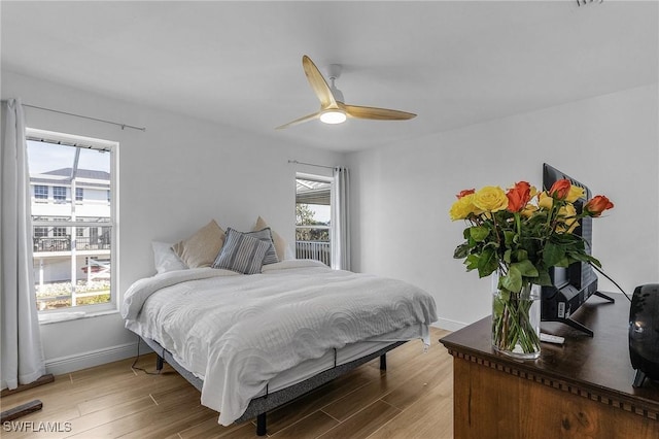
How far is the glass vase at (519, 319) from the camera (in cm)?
95.7
